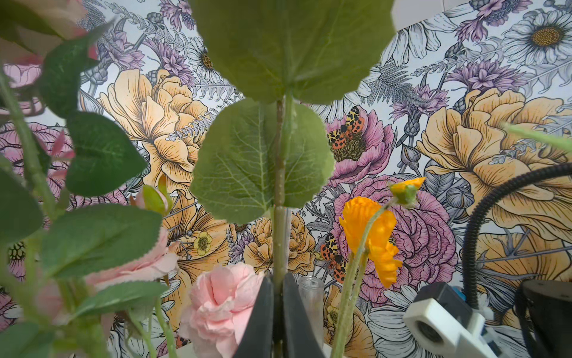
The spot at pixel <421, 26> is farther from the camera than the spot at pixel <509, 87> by 14.3cm.
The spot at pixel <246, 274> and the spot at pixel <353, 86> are 15.2cm apart.
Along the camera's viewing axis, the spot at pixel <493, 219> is 45.6cm out.
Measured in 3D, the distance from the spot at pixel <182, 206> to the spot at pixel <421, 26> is 87.0cm.
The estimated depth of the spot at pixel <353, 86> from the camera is 7.6cm.
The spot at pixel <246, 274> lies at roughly 16.6cm from the camera.
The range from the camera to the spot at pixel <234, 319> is 14.8cm.
